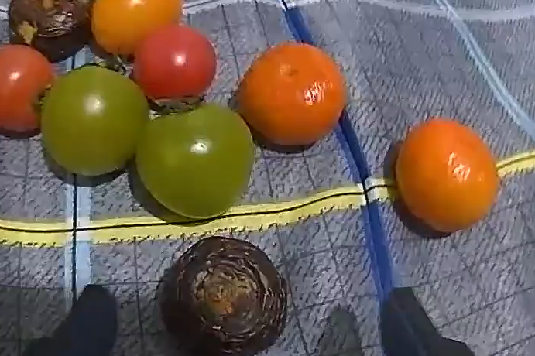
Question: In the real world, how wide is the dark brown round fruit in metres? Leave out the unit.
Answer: 0.035

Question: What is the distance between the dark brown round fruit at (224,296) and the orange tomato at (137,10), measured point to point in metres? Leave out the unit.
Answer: 0.114

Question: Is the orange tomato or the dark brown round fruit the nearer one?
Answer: dark brown round fruit

